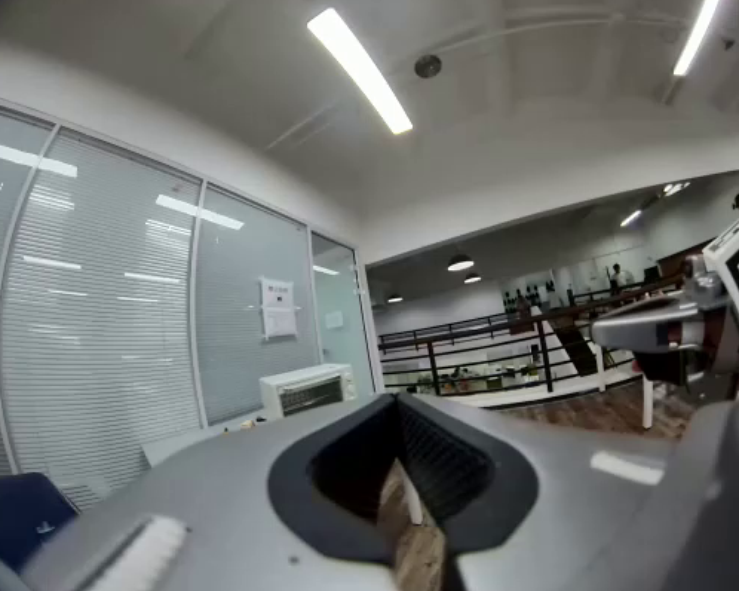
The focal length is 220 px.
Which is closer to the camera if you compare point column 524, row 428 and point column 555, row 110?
I'd say point column 524, row 428.

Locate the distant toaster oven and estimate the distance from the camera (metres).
column 309, row 391, 0.99 meters

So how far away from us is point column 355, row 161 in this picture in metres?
Looks like 2.86 meters.

